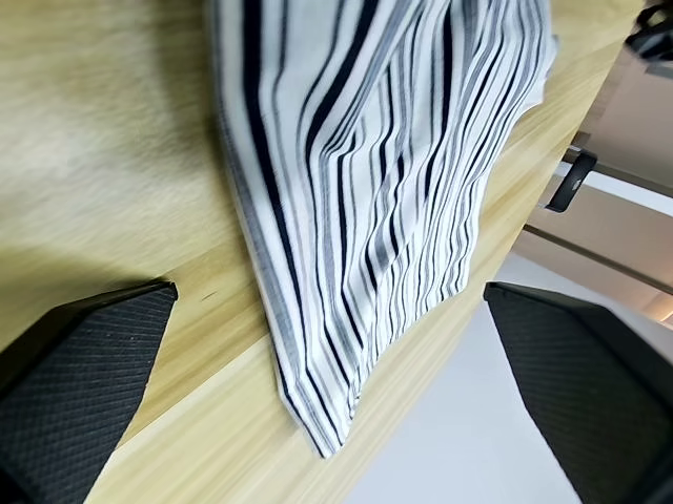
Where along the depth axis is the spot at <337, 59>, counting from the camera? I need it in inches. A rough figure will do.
4 in.
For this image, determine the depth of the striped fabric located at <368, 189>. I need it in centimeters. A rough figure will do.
14 cm.
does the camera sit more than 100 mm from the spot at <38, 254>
No.
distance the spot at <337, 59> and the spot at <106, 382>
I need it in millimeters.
101 mm.
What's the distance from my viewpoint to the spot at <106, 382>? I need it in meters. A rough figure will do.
0.07 m.
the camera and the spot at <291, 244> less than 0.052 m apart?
No.
